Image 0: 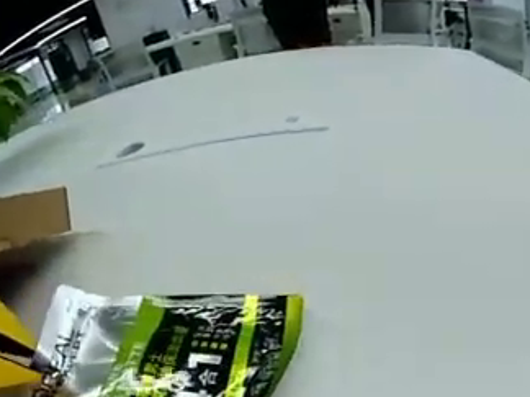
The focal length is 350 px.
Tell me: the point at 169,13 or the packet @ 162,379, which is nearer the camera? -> The packet @ 162,379 sits closer.
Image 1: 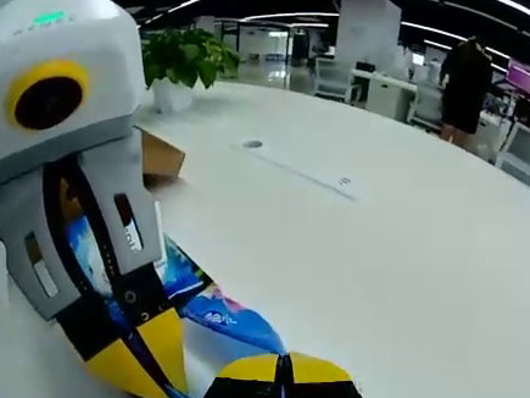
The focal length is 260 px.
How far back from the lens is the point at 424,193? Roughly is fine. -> Maybe 0.40 metres.
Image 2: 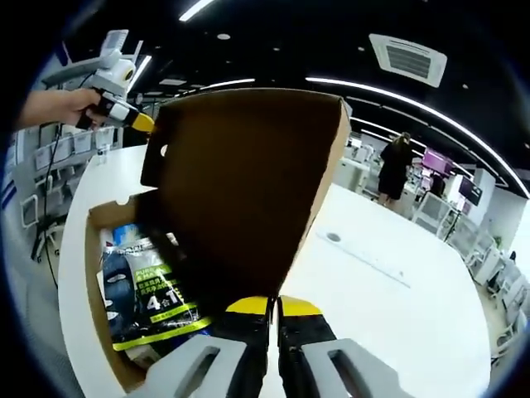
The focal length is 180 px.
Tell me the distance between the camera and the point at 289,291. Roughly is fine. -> That's 0.26 metres.
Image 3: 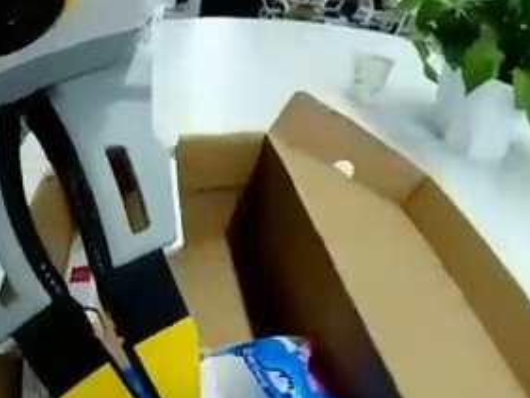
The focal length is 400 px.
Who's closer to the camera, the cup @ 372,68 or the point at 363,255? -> The point at 363,255 is closer to the camera.
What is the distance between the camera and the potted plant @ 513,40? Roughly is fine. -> Around 0.41 metres.
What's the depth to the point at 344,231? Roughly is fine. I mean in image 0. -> It's 0.22 metres away.
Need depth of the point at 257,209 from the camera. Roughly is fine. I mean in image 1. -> Close to 0.34 metres.
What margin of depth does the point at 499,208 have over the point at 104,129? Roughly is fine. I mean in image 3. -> The point at 499,208 is 0.32 metres farther back.
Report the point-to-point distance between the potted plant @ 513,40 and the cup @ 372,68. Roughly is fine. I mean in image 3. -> I get 0.26 metres.
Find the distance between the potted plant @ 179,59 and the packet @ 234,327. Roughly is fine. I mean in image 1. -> approx 0.77 metres
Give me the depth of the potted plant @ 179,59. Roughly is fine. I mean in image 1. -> The camera is 0.67 metres from the potted plant @ 179,59.
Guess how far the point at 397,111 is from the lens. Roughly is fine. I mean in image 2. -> Estimated at 3.46 metres.
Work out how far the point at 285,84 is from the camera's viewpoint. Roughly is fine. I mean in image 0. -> Roughly 0.57 metres from the viewpoint.
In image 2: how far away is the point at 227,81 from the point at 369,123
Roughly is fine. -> My estimate is 5.02 metres.
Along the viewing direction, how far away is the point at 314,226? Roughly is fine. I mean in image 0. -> 0.23 metres or so.
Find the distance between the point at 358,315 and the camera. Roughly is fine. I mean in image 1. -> It's roughly 0.21 metres from the lens.
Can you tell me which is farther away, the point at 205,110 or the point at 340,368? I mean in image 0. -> I'd go with the point at 205,110.
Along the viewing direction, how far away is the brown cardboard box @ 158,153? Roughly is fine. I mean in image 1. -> Somewhere near 0.35 metres.
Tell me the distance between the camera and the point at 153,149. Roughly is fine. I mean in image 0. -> Roughly 0.42 metres.
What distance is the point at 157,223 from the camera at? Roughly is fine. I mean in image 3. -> I'd say 0.11 metres.
